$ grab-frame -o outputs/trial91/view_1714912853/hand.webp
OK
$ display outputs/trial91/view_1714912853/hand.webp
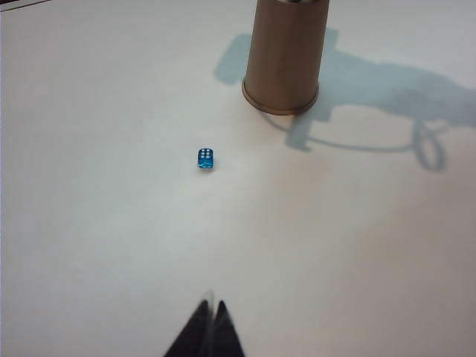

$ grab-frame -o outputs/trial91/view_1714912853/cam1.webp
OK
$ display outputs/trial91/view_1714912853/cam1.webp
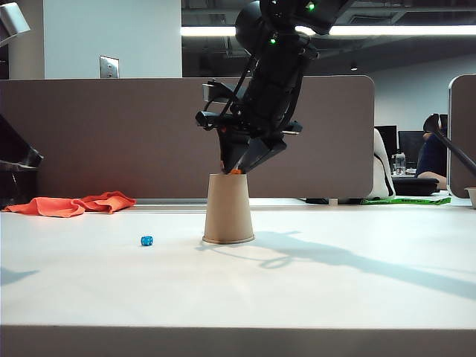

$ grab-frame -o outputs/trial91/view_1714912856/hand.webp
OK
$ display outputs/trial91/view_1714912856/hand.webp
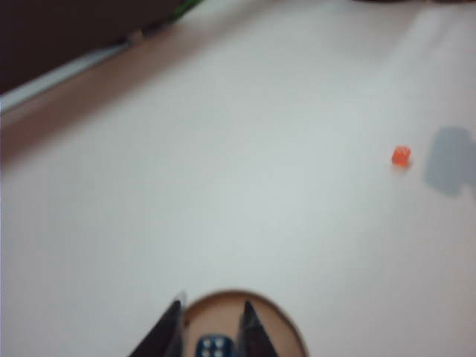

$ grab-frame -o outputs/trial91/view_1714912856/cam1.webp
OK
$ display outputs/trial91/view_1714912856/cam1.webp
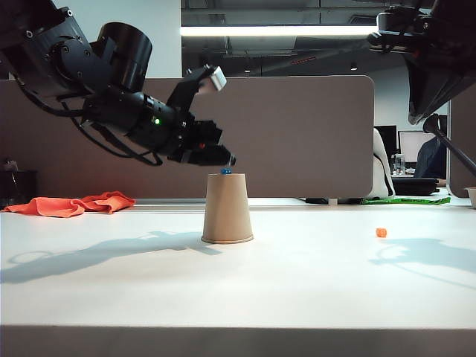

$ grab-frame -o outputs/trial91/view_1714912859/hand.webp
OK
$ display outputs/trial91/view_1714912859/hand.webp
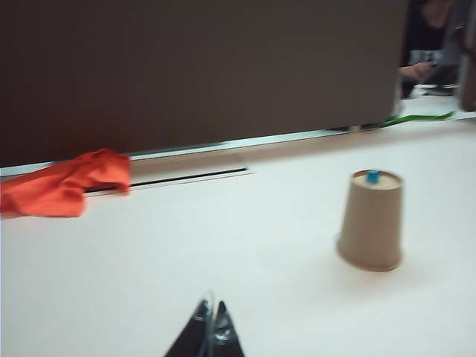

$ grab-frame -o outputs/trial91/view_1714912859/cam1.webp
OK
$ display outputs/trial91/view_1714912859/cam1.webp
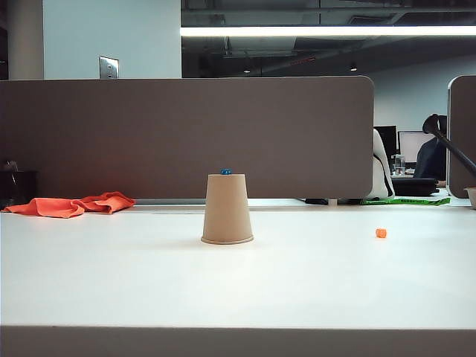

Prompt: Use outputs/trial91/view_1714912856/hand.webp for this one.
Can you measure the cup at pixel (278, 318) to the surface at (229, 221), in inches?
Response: 5.8 inches

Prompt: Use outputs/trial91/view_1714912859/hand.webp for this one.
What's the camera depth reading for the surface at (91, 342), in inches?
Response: 11.5 inches

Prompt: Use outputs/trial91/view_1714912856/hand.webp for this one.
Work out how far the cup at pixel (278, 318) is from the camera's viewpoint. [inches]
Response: 4.7 inches

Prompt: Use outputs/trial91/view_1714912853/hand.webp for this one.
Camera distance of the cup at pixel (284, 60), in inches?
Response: 10.4 inches

